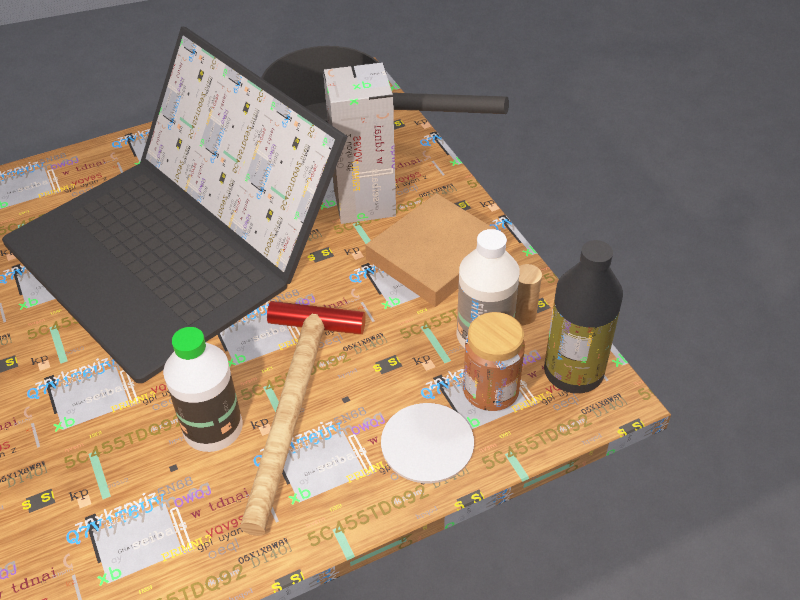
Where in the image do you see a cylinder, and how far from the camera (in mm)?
(528,294), 1056 mm

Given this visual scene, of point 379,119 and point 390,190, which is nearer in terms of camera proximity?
point 379,119

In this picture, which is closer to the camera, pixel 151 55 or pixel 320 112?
pixel 320 112

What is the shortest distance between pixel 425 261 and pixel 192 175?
0.33 m

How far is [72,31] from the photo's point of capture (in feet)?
10.57

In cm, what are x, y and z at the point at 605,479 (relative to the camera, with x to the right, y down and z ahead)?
(43.7, 38.2, 201.8)

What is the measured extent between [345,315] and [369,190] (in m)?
0.19

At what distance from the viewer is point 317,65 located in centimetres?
133.6

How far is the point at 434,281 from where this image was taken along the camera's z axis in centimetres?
110.6

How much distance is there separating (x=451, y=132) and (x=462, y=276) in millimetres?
1879

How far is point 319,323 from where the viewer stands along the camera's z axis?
107.2cm

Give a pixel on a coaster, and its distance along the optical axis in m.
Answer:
(427,443), 0.984 m

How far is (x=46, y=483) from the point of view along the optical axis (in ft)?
3.16

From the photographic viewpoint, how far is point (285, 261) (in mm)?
1127

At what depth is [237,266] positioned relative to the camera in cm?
114.9

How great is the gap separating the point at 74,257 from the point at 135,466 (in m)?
0.32

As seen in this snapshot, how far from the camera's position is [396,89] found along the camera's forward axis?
1.41 meters

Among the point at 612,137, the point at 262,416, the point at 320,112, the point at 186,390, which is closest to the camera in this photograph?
the point at 186,390

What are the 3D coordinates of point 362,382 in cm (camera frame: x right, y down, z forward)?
(-4.1, 9.1, 104.4)
